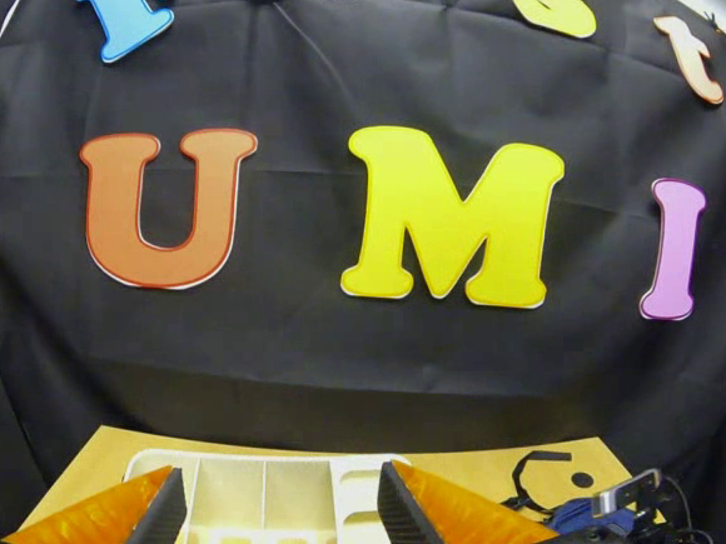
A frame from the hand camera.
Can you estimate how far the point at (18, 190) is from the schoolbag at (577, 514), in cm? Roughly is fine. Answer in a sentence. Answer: The 3D distance between the schoolbag at (577, 514) and the point at (18, 190) comes to 114 centimeters.
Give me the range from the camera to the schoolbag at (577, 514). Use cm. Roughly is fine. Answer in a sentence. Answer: Looking through the camera, the schoolbag at (577, 514) is about 42 centimeters away.
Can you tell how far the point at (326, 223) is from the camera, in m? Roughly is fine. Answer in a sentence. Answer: The range from the camera to the point at (326, 223) is 0.61 meters.
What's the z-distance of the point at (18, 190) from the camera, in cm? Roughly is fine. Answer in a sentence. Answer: The point at (18, 190) sits 52 centimeters from the camera.
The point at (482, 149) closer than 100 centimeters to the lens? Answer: Yes.
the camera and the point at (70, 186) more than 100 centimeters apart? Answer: No.
